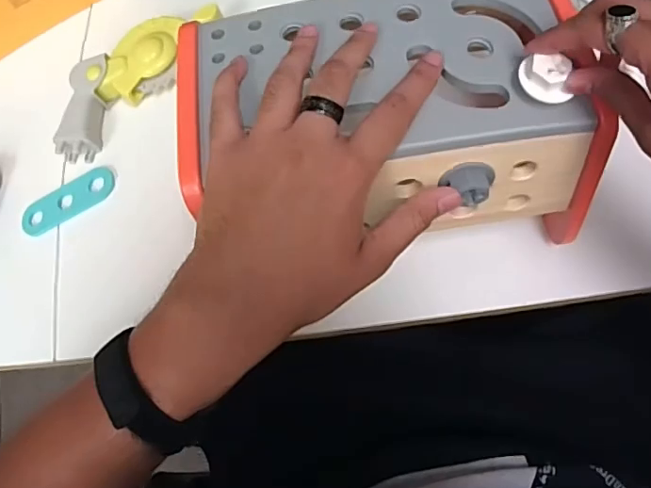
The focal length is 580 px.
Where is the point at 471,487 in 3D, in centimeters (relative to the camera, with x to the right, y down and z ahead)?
(8.8, 14.8, 32.2)

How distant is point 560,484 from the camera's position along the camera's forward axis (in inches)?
12.52

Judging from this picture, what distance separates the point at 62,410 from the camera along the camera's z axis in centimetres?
27.4

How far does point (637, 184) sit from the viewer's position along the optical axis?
1.384 ft

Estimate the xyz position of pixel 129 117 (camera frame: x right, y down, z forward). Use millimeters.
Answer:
(-190, -123, 530)

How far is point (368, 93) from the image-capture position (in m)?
0.32

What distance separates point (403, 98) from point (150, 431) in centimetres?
21.6

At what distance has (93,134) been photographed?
0.51 metres

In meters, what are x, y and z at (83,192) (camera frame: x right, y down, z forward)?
(-0.227, -0.051, 0.510)

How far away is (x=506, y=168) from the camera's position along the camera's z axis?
0.33 m

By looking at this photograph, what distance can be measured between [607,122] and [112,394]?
0.30 meters

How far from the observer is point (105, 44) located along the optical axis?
0.58m

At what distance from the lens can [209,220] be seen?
0.28 m

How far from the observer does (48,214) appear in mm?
506
